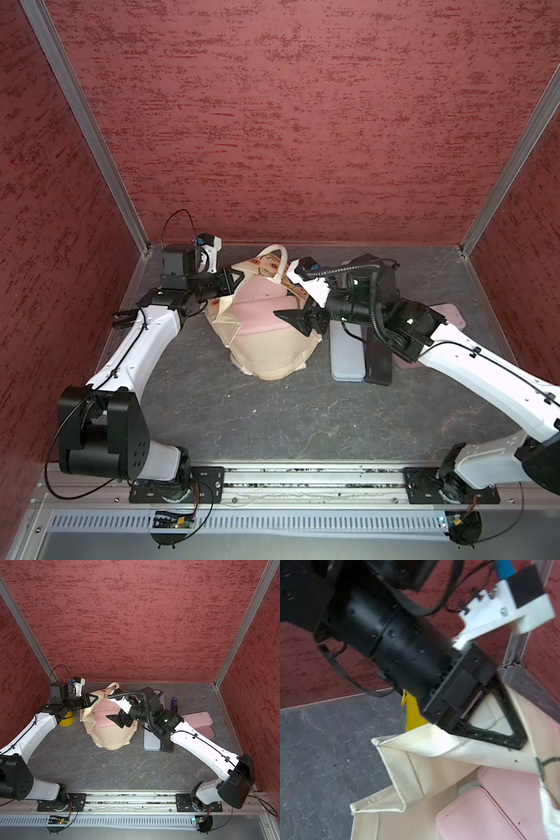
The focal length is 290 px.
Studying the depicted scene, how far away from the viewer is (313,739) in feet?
1.84

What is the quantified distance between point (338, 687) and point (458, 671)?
1.772 feet

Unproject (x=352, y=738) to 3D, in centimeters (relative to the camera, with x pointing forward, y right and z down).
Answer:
(56.8, -13.2, 7.2)

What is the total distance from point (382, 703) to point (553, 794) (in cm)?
49.3

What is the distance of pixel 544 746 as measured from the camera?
0.688ft

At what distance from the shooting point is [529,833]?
0.38 meters

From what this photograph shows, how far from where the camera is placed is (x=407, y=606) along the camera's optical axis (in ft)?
0.75

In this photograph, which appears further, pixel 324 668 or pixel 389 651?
pixel 324 668

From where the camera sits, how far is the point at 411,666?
0.759 ft

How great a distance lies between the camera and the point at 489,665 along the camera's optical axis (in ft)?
0.71

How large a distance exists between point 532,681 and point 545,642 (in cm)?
9.5

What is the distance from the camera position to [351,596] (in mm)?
219

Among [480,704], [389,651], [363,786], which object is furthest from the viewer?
[363,786]

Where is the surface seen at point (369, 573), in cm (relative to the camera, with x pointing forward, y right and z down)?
(22.1, -3.7, -8.6)

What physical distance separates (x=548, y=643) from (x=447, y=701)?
59.4cm

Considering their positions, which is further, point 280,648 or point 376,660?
point 280,648

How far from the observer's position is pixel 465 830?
0.39 meters

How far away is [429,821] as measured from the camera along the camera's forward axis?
1.358 ft

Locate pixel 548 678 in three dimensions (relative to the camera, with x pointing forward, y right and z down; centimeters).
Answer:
(73.1, 33.3, -5.0)

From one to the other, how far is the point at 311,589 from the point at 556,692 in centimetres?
67.0

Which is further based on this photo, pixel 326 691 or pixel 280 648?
pixel 326 691

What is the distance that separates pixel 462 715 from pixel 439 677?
0.04 m

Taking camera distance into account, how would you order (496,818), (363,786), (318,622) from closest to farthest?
(318,622), (496,818), (363,786)
